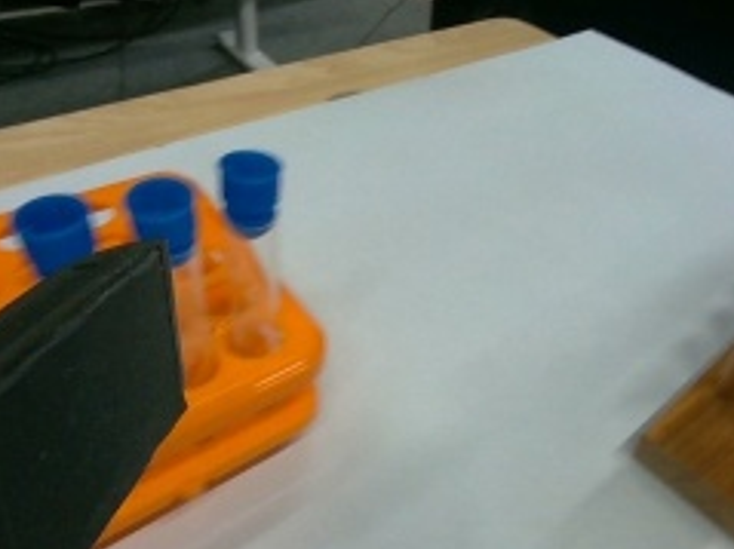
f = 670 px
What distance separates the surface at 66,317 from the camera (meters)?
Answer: I'd say 0.07 m.
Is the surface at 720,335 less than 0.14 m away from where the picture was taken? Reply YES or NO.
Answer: NO.
